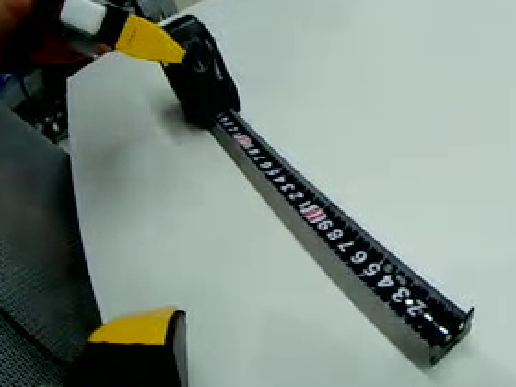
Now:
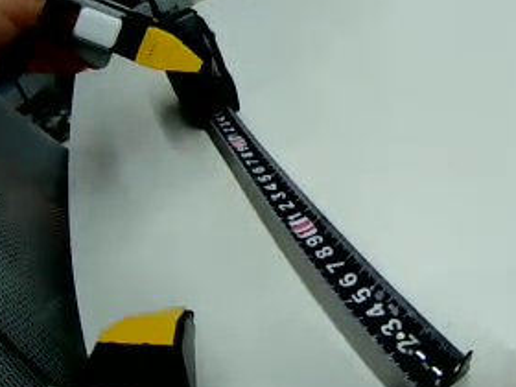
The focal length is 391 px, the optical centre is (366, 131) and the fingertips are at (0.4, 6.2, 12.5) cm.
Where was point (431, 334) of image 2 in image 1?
[436, 298]
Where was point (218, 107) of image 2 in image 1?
[220, 109]
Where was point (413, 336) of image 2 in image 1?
[421, 301]
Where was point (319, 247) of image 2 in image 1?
[330, 230]
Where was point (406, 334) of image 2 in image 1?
[414, 300]
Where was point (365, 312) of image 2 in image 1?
[376, 283]
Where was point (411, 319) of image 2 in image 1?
[418, 287]
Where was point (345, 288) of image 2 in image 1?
[356, 264]
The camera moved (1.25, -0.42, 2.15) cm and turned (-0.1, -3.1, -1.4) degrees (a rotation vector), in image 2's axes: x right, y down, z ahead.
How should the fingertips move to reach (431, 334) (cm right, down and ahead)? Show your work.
Same point in image 1: (436, 298)
Lens distortion: too large to triangulate
Estimated depth ~ 13.2 cm
Right of the camera ~ 2.4 cm
Down from the camera ~ 7.7 cm
Offset = (right, down, depth) - fingertips = (2.4, 7.7, 13.2) - (0.4, 6.2, 12.5) = (2.0, 1.5, 0.7) cm
Between the fingers? maybe
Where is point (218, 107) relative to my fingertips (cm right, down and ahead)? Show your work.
Same point in image 1: (220, 109)
Lens distortion: small
Without the rotation = (220, 109) rotated by (0.1, 3.1, 1.4) degrees = (244, 105)
Parallax in x = 244 - 218 = 26 px
Pixels from centre = 244 - 366 = -122 px
Depth = (focal length * move right - pixels from centre * move ahead) / parallax = (391 * 1.25 - (-122) * 2.15) / 26 = (488.75 - (-262.3)) / 26 = 751.05 / 26 = 28.9 cm
Right of the camera ~ -11.6 cm
Down from the camera ~ -1.8 cm
Offset = (right, down, depth) - fingertips = (-11.6, -1.8, 28.9) - (0.4, 6.2, 12.5) = (-12.0, -8.0, 16.4) cm
Between the fingers? no
